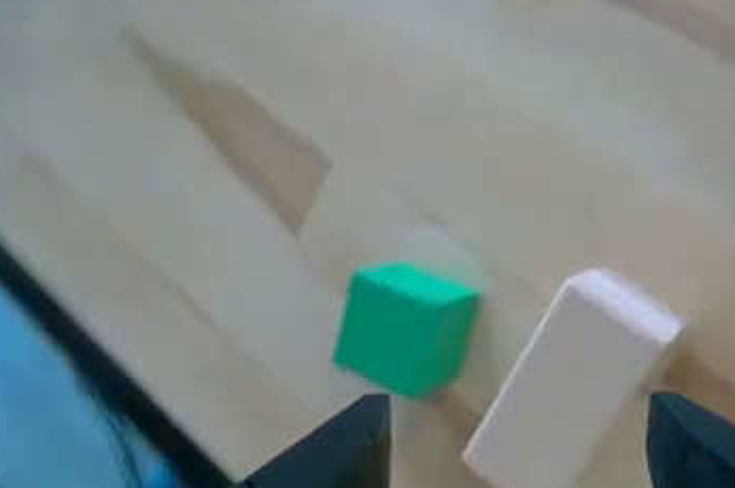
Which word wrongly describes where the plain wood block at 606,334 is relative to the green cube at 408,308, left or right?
left

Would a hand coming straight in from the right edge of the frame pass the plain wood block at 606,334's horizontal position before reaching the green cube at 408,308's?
yes

